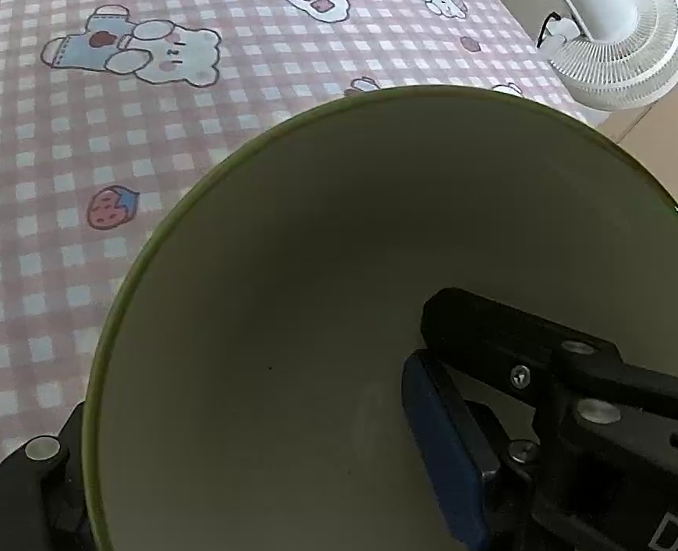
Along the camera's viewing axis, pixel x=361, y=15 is thirty-nine centimetres out.
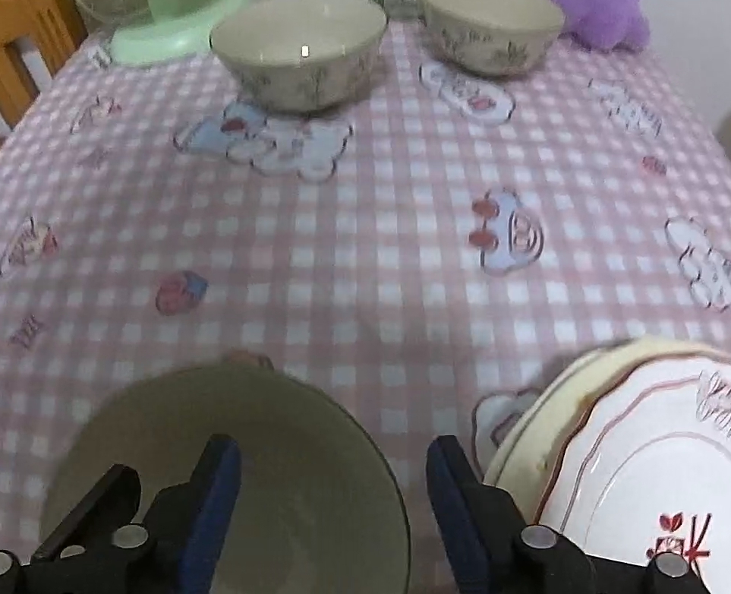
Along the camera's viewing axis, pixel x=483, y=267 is twenty-six centimetres out.
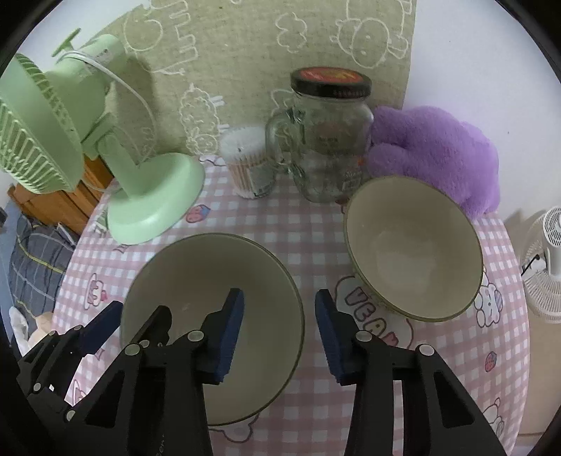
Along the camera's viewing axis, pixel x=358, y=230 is fifteen centimetres out.
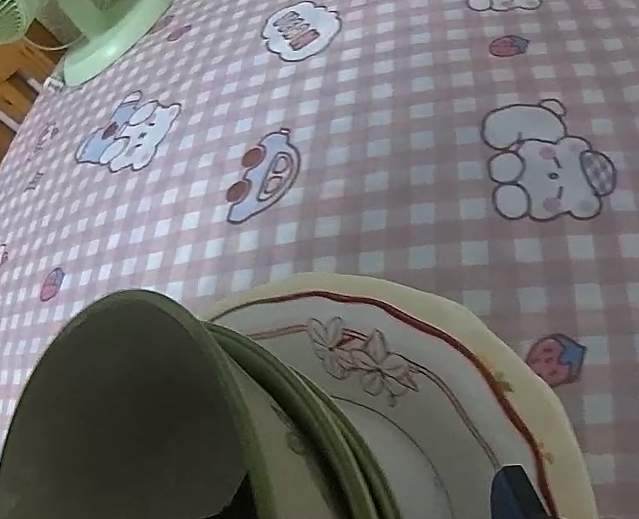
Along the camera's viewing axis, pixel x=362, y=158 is twenty-six centimetres out.
